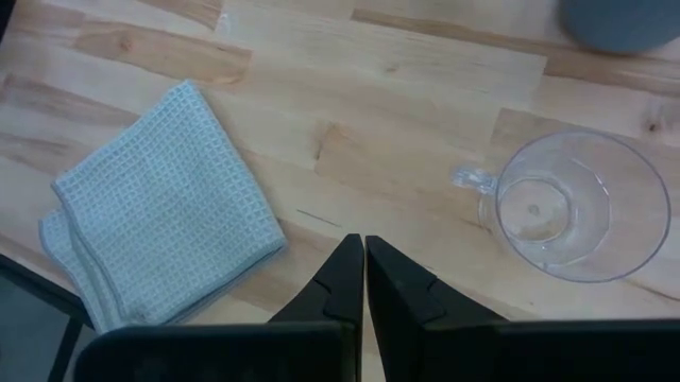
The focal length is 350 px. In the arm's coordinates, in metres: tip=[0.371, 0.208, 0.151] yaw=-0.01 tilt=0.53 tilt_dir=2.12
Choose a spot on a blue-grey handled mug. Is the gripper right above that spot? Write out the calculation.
Blue-grey handled mug: pixel (624, 27)
Spot straight below the gripper: (414, 230)
Gap right in the picture ≈ 0.144 m
Gap up in the picture ≈ 0.139 m
Picture right, in the arm's axes = (cos(yaw), sin(yaw)) = (cos(-0.01), sin(-0.01)) = (1.000, -0.010)
Picture up, in the arm's axes = (-sin(yaw), cos(yaw)) = (0.010, 1.000)
Move = gap right · picture right + gap up · picture up = 0.144 · (1.000, -0.010) + 0.139 · (0.010, 1.000) = (0.145, 0.138) m
Goal = tip + move = (0.371, 0.208) + (0.145, 0.138) = (0.516, 0.346) m
Length of the move = √(0.145² + 0.138²) = 0.200 m
Lined up (within 0.02 m)? 0.200 ≥ 0.02, so no
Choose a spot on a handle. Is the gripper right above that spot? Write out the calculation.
Handle: pixel (471, 176)
Spot straight below the gripper: (414, 230)
Gap right in the picture ≈ 0.042 m
Gap up in the picture ≈ 0.038 m
Picture right, in the arm's axes = (cos(yaw), sin(yaw)) = (cos(-0.01), sin(-0.01)) = (1.000, -0.010)
Picture up, in the arm's axes = (-sin(yaw), cos(yaw)) = (0.010, 1.000)
Move = gap right · picture right + gap up · picture up = 0.042 · (1.000, -0.010) + 0.038 · (0.010, 1.000) = (0.042, 0.038) m
Goal = tip + move = (0.371, 0.208) + (0.042, 0.038) = (0.413, 0.246) m
Length of the move = √(0.042² + 0.038²) = 0.057 m
Lined up (within 0.02 m)? 0.057 ≥ 0.02, so no
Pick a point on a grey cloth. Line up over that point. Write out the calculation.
Grey cloth: pixel (162, 227)
Spot straight below the gripper: (414, 230)
Gap right in the picture ≈ -0.213 m
Gap up in the picture ≈ 0.000 m
Picture right, in the arm's axes = (cos(yaw), sin(yaw)) = (cos(-0.01), sin(-0.01)) = (1.000, -0.010)
Picture up, in the arm's axes = (-sin(yaw), cos(yaw)) = (0.010, 1.000)
Move = gap right · picture right + gap up · picture up = -0.213 · (1.000, -0.010) + 0.000 · (0.010, 1.000) = (-0.213, 0.002) m
Goal = tip + move = (0.371, 0.208) + (-0.213, 0.002) = (0.158, 0.210) m
Length of the move = √((-0.213)² + 0.002²) = 0.213 m
Already lined up (within 0.02 m)? 0.213 ≥ 0.02, so no
